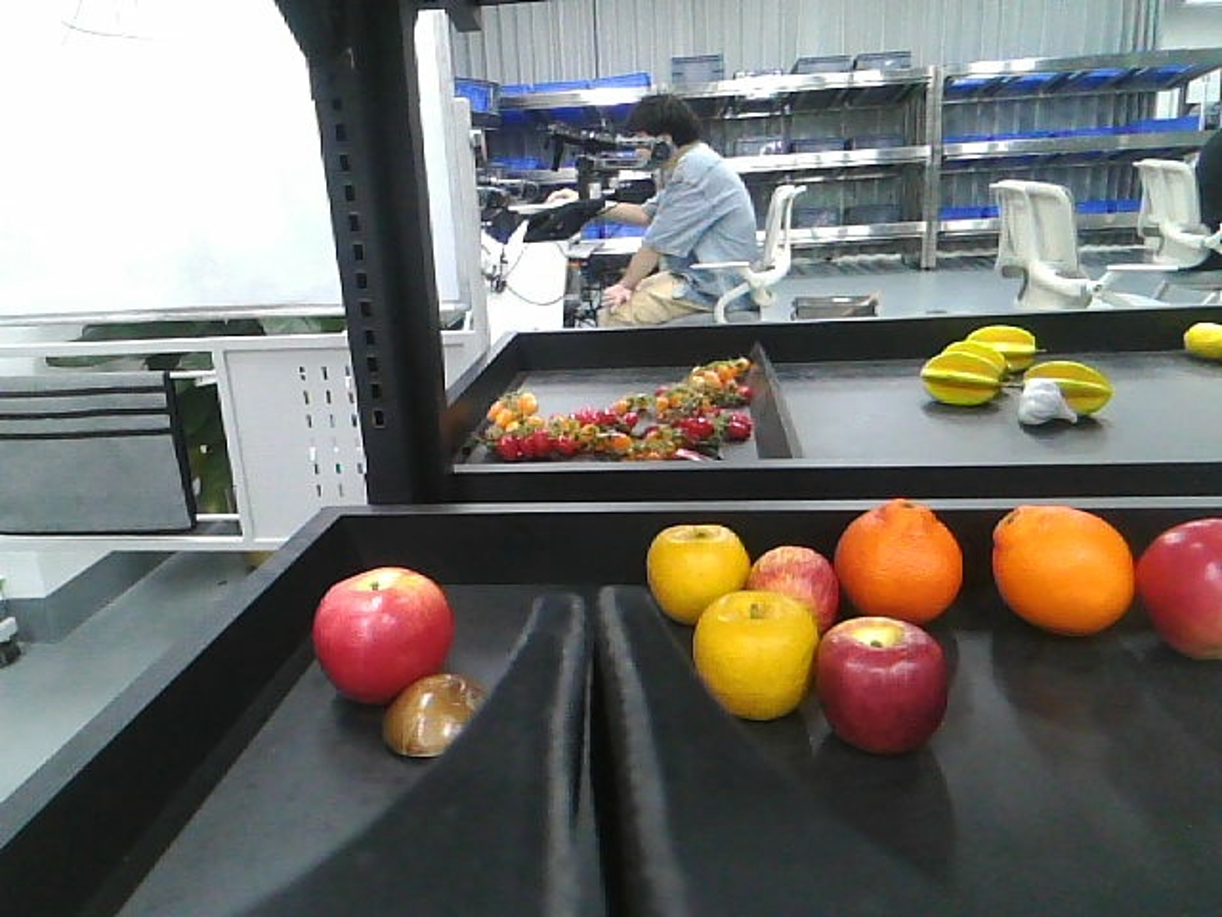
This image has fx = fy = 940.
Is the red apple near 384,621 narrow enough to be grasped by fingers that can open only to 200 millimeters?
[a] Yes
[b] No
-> a
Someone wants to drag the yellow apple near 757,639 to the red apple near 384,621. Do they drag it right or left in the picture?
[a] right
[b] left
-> b
